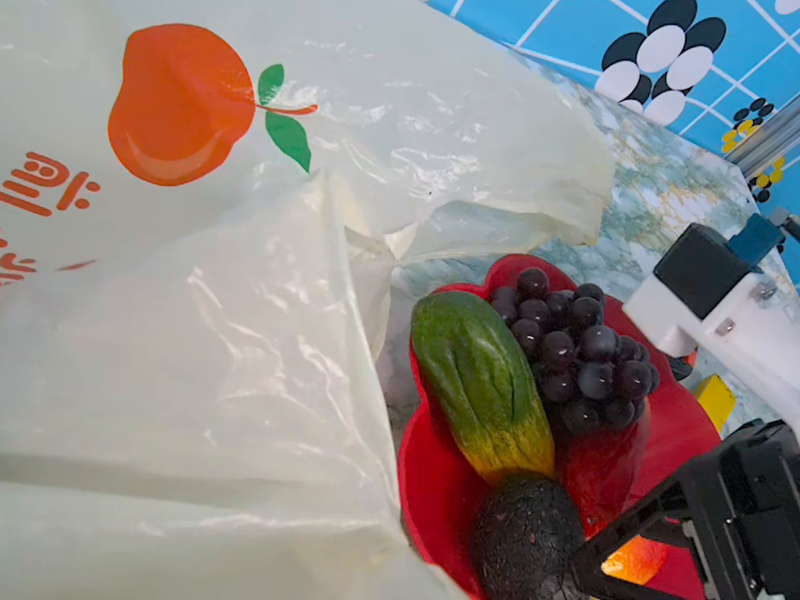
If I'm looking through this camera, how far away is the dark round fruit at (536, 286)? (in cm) approx. 32.4 cm
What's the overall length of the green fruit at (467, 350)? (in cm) approx. 9.2 cm
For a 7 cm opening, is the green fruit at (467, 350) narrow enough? yes
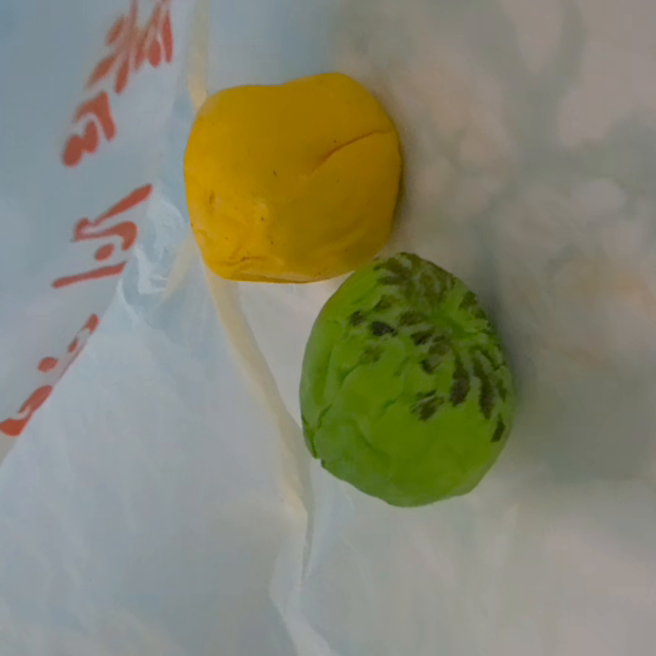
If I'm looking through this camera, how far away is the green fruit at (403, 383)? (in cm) approx. 17.9 cm
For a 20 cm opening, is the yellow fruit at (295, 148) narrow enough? yes
